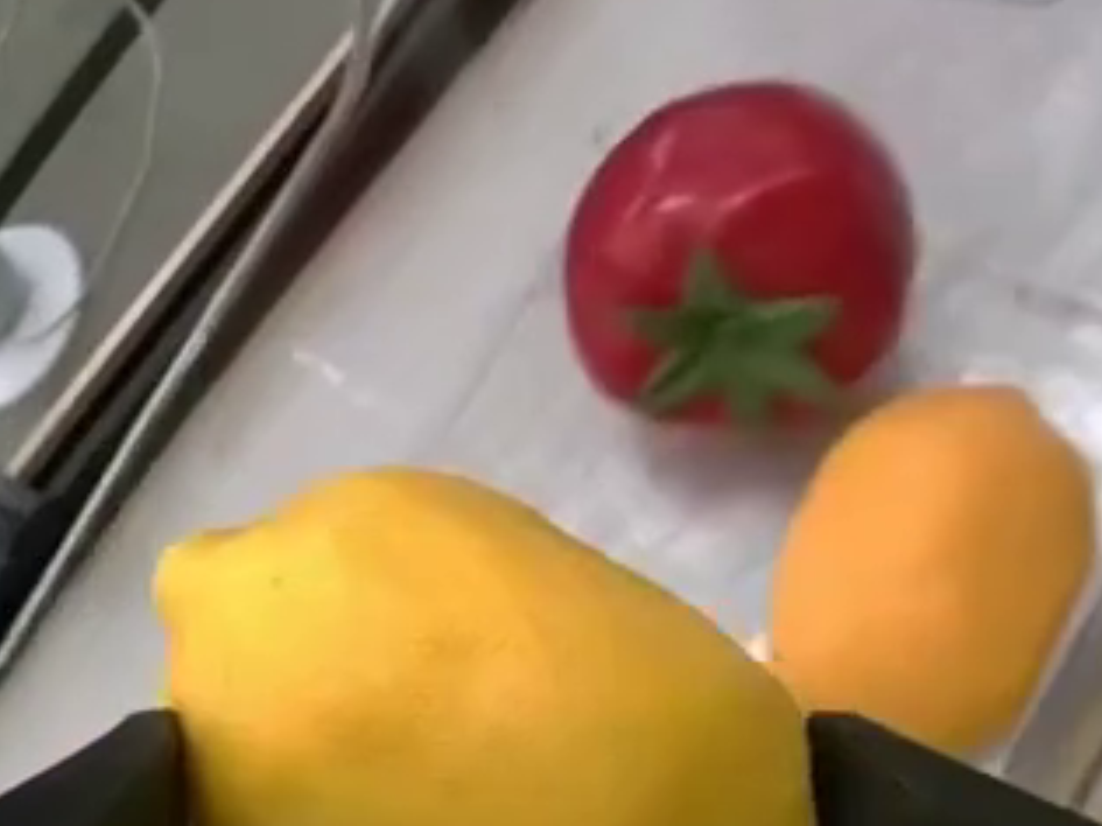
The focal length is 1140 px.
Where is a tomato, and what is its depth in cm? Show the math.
Position in the image: (743, 236)
Opposite edges: (568, 252), (914, 252)
Apparent size = 914 - 568 = 346 px
Real size ≈ 6.4 cm
Distance from the camera = focal length · real size / apparent size = 1140 · 6.4 / 346 = 21.1 cm
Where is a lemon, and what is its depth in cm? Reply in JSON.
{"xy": [502, 750], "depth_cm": 9.1}
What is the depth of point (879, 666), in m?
0.193
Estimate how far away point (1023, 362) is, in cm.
24.3
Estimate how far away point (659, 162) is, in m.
0.214
